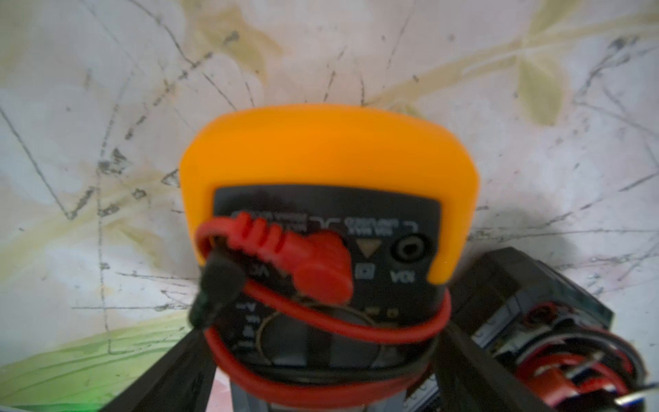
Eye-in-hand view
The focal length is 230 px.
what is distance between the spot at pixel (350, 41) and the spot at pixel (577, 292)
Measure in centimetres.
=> 13.1 cm.
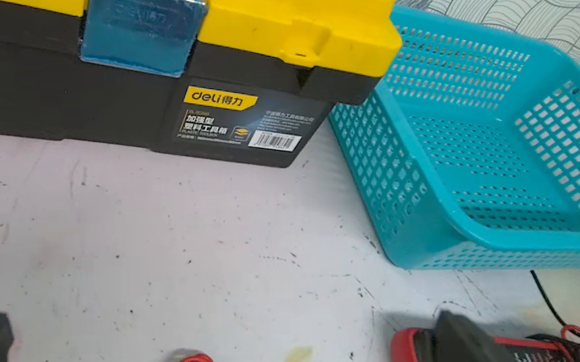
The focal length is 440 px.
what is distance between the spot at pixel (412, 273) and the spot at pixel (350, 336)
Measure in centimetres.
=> 9.2 cm.
